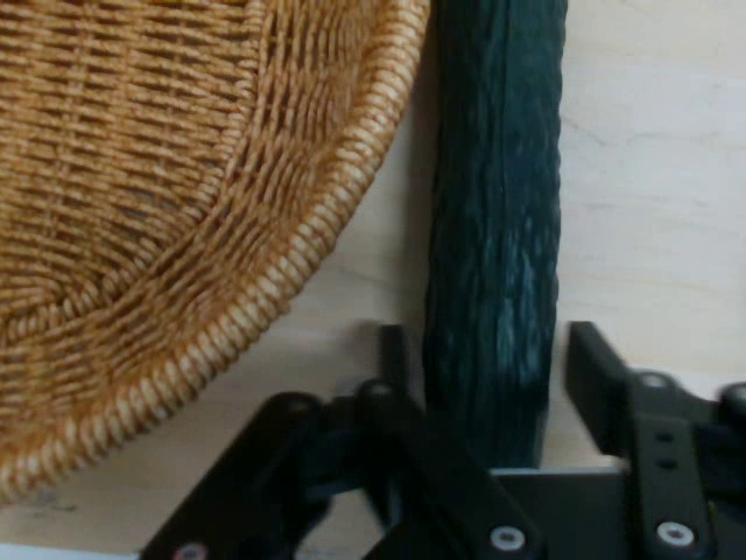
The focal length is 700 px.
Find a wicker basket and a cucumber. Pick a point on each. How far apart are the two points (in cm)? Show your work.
Wicker basket: at (176, 222), depth ≈ 20.7 cm
Cucumber: at (497, 235), depth ≈ 18.4 cm
Offset across the image ≈ 9.0 cm
Depth offset = 20.7 - 18.4 = 2.3 cm
Straight-line distance = sqrt(offset across the image^2 + depth offset^2) = sqrt(9.0^2 + 2.3^2) = 9.3 cm
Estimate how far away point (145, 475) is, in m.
0.202
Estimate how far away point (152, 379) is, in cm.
13.4
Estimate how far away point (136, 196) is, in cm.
20.9
